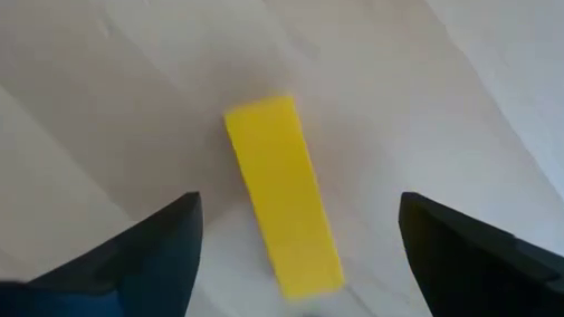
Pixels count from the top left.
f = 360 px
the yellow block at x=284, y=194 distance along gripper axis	1.5 cm.
